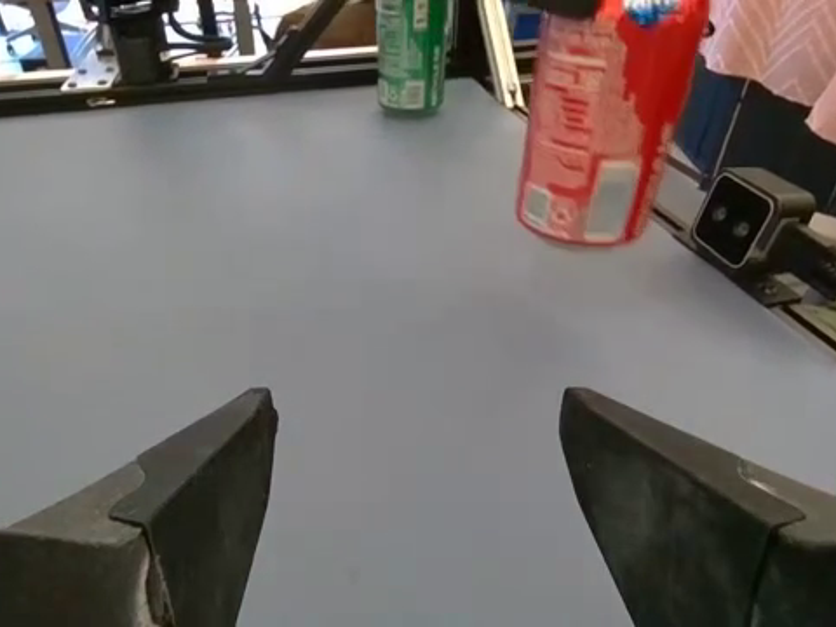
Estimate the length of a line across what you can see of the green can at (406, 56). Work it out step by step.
Physical size ≈ 6.2 cm
Edge pixels: (378, 56), (444, 56)
Apparent size = 444 - 378 = 66 px
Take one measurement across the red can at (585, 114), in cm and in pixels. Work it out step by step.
Physical size ≈ 6.3 cm
Edge pixels: (531, 106), (672, 127)
Apparent size = √((672 - 531)² + (127 - 106)²) = 143 px
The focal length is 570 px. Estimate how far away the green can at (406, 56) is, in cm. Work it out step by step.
Depth = focal length × physical size / apparent size = 570 × 6.2 / 66 = 53.5 cm
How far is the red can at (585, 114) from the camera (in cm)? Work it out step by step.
Depth = focal length × physical size / apparent size = 570 × 6.3 / 143 = 25.1 cm
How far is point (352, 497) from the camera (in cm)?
21.8
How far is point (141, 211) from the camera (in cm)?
41.5
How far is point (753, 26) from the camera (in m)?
1.792
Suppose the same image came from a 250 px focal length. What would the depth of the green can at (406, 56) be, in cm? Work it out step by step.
Depth = focal length × physical size / apparent size = 250 × 6.2 / 66 = 23.5 cm
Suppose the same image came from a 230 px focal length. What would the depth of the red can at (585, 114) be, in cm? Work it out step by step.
Depth = focal length × physical size / apparent size = 230 × 6.3 / 143 = 10.1 cm
